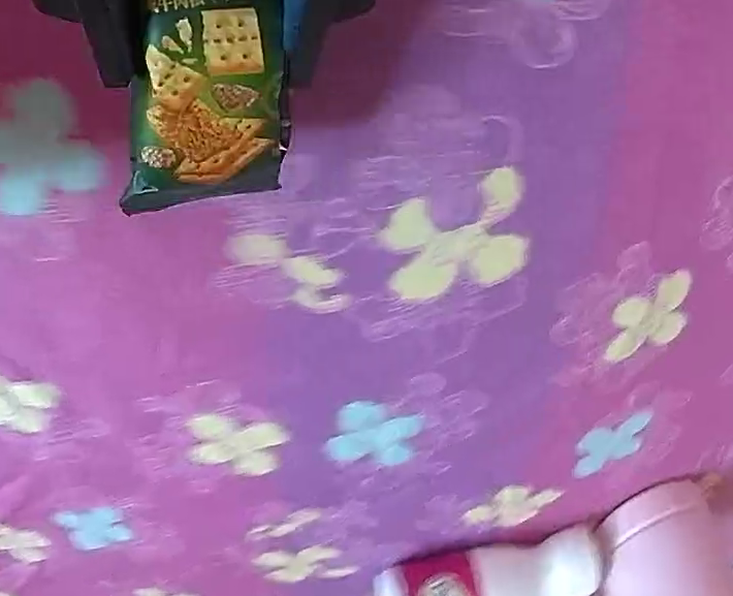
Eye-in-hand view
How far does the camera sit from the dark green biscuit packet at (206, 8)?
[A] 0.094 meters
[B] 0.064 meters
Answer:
A
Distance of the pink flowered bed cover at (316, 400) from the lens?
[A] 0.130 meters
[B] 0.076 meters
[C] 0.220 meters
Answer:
C
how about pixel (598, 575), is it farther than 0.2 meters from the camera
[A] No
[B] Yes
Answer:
B
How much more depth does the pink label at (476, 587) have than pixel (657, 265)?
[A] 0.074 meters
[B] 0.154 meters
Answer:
A
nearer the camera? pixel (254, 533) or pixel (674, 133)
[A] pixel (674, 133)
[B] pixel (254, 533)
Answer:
A
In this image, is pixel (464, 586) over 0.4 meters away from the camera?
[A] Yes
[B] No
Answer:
B
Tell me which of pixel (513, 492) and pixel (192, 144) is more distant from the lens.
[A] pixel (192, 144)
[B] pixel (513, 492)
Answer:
B
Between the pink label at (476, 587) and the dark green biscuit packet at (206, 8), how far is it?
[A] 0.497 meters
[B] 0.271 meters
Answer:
B
